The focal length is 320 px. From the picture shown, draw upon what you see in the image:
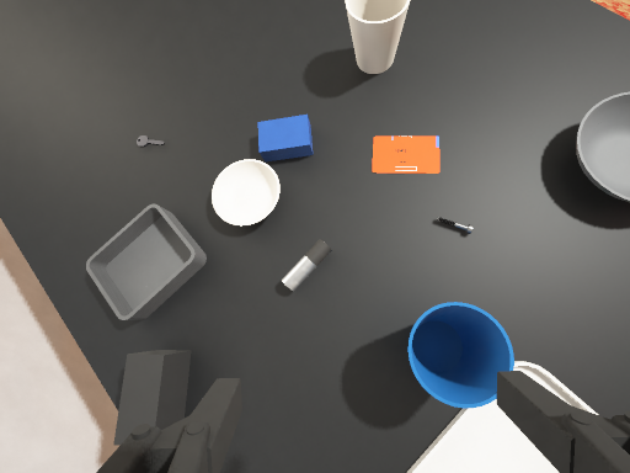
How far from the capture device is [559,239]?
1.230ft

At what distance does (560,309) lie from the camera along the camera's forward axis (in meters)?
0.357

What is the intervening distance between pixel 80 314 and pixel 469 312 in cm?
48.4

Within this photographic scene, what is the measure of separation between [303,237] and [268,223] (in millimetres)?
51

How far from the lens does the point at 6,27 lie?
610 mm

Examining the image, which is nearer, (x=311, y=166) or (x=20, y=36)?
(x=311, y=166)

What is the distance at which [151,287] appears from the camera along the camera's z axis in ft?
1.414

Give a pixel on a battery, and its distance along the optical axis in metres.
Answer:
[307, 265], 0.390 metres

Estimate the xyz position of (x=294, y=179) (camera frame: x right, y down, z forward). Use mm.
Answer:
(-28, -79, 444)

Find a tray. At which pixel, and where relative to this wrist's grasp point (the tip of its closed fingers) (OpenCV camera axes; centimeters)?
(145, 264), offset (-25.1, -2.1, 31.9)

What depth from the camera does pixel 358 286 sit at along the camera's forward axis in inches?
15.55

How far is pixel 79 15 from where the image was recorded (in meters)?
0.589

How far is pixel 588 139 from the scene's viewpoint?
0.389 m

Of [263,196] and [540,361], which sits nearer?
[540,361]

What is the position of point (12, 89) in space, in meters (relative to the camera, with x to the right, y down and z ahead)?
(-0.530, -0.258, 0.567)

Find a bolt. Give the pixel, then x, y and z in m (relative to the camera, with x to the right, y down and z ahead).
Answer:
(459, 226), at (0.173, -0.013, 0.387)

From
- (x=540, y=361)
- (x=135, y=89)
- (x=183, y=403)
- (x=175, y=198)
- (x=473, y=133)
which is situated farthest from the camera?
(x=135, y=89)

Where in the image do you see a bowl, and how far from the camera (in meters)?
(245,192), 0.445 meters

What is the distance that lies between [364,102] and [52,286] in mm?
513

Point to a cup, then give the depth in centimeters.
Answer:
[459,354], 35.7 centimeters

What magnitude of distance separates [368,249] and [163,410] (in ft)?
0.957

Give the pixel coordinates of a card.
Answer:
[406,154]

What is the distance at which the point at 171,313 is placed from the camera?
1.382ft
